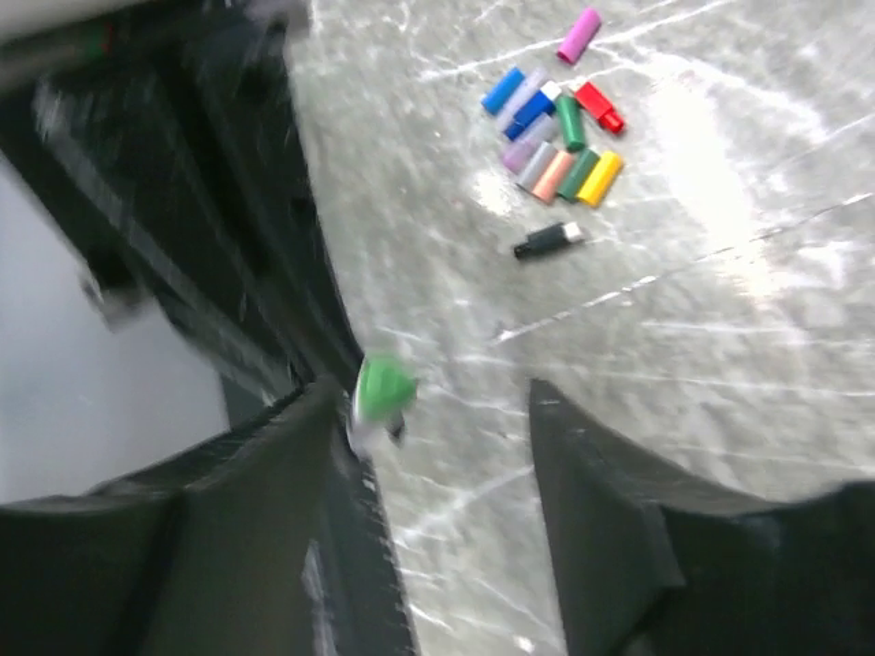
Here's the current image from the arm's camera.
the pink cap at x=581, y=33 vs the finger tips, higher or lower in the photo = higher
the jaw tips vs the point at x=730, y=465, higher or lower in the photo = higher
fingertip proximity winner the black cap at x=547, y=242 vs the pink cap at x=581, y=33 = black cap
